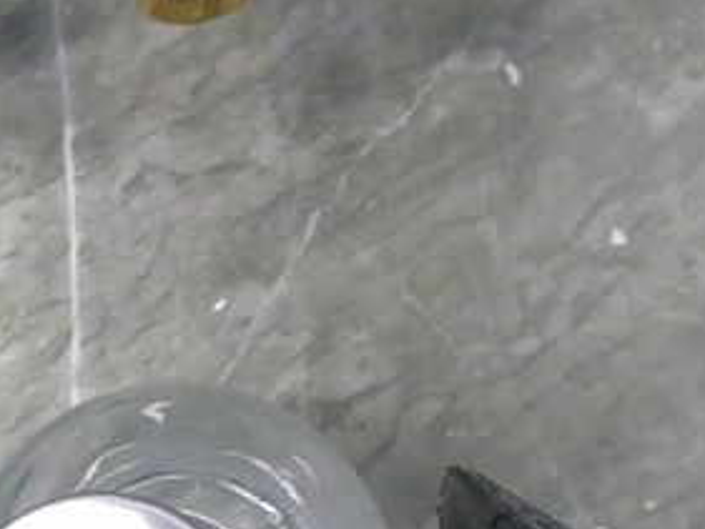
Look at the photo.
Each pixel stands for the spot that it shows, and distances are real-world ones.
distance from point (387,272) to point (184,246) is roughly 2.7 inches
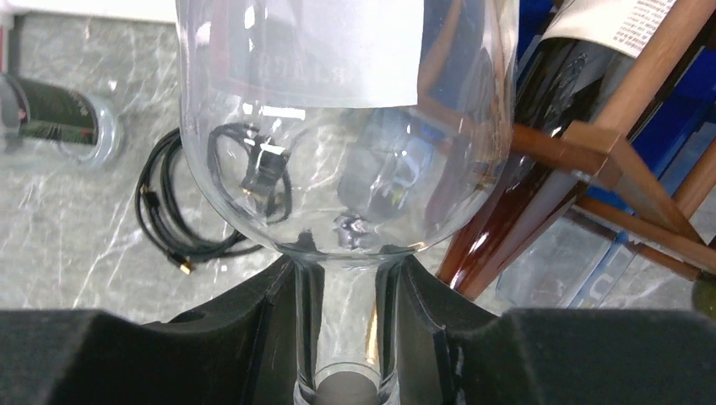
distance from point (402,76) to point (527,73) is roughly 6.5 inches
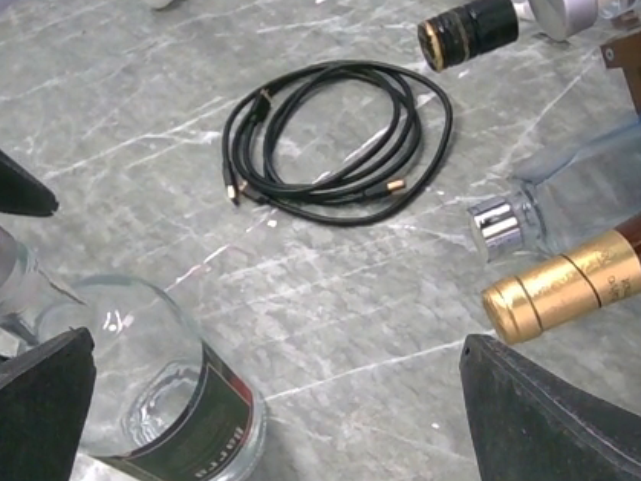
distance from point (389,458) to point (78,480) is roughly 8.5 inches
